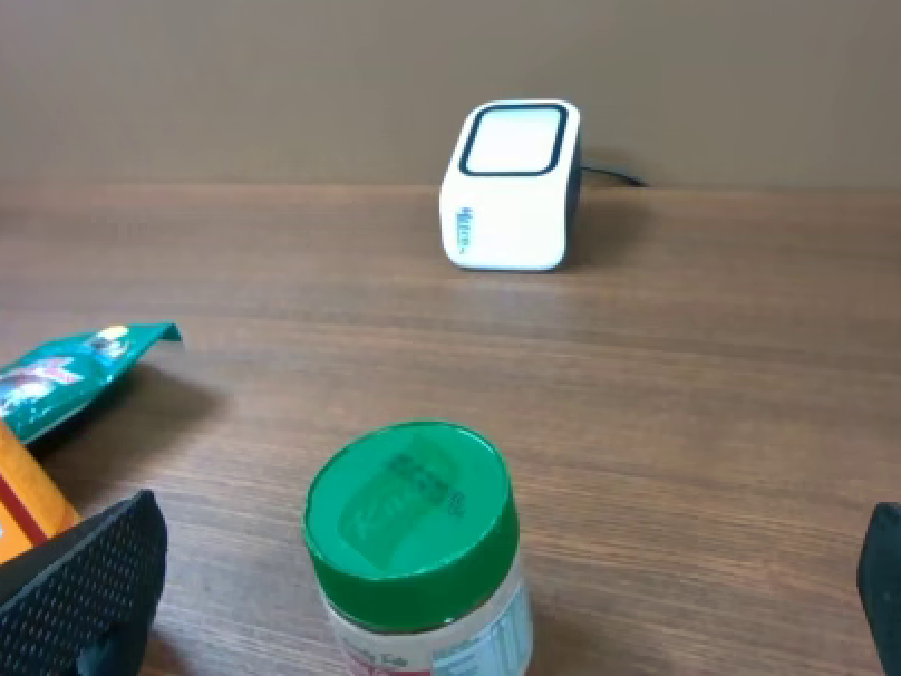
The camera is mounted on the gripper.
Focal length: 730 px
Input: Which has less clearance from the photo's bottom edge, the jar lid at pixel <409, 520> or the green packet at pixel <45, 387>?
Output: The jar lid
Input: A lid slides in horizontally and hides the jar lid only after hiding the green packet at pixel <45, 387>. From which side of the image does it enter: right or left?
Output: Left
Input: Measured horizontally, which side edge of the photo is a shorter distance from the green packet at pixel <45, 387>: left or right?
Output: Left
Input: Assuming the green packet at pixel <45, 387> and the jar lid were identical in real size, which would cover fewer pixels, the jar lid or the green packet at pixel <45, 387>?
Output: The green packet
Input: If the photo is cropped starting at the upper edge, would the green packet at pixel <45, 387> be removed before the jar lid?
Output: Yes
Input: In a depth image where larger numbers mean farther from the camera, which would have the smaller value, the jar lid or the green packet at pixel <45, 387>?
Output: The jar lid
